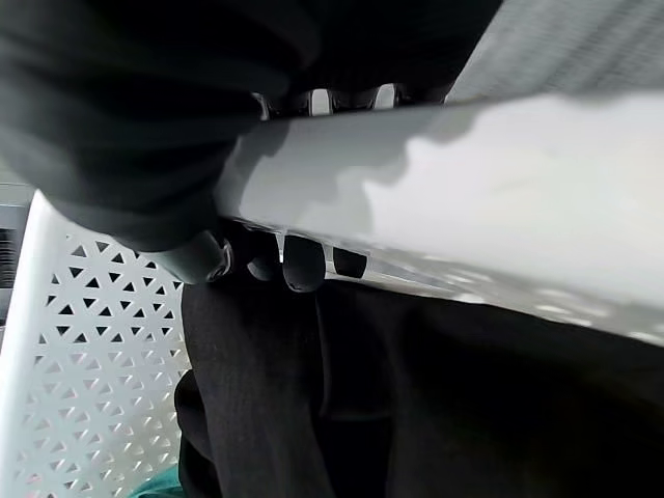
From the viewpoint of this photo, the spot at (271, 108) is 3.1 inches away.
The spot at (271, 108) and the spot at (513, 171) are 2.2 inches apart.
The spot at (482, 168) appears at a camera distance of 2.1 inches.
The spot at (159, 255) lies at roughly 3.1 inches from the camera.
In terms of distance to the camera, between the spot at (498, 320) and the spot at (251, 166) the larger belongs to the spot at (498, 320).
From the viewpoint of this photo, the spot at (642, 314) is 2.2 inches away.
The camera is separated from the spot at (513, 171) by 2.0 inches.
